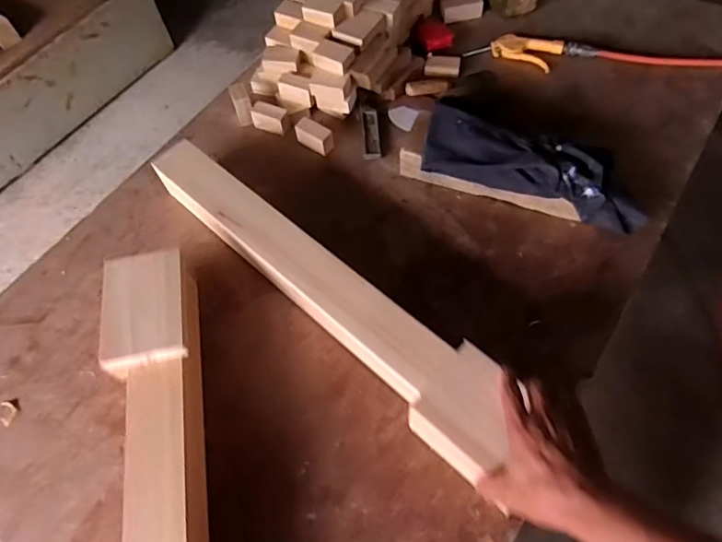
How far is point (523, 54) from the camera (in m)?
0.995
